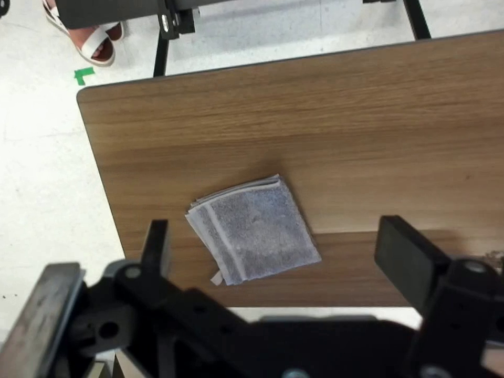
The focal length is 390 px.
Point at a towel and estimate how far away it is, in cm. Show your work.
Location: (259, 231)
Edges: (207, 248), (301, 215)
Span in the image = √((301 - 207)² + (248 - 215)²) = 100 px
Real span ≈ 16.4 cm
Distance = focal length × real span / span in the image = 390 × 16.4 / 100 = 64.0 cm
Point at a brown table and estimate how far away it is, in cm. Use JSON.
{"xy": [346, 131], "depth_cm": 54.7}
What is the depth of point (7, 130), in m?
1.467
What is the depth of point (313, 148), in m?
0.568
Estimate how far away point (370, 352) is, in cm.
8.6
